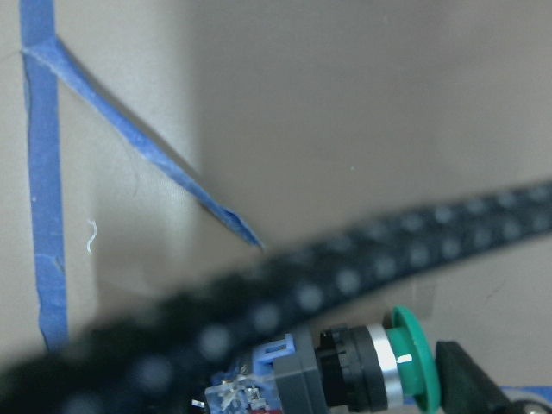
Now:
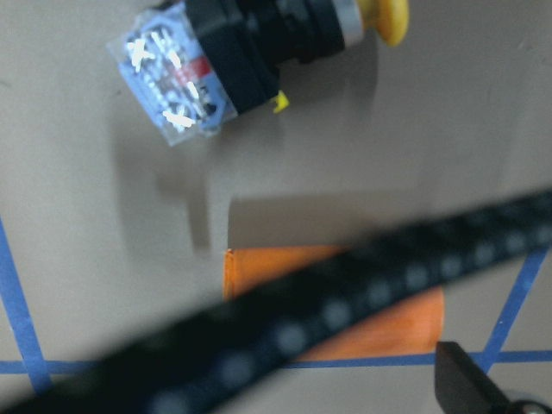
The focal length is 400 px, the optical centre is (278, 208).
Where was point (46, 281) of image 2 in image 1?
out of view
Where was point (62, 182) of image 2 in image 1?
out of view
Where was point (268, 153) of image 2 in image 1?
out of view
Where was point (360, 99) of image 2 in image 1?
out of view
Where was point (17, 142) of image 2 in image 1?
out of view
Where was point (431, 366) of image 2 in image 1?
out of view
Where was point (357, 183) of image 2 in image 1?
out of view
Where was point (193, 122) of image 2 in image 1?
out of view
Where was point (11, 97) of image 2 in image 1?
out of view
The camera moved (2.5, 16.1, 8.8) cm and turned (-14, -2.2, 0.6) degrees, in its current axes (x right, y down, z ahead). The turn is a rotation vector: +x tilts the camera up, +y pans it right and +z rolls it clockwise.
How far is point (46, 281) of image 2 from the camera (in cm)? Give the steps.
In image 1: out of view, so can't triangulate
Depth by eye ≈ 17.5 cm
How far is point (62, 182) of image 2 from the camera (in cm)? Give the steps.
In image 1: out of view, so can't triangulate
Depth by eye ≈ 15.3 cm
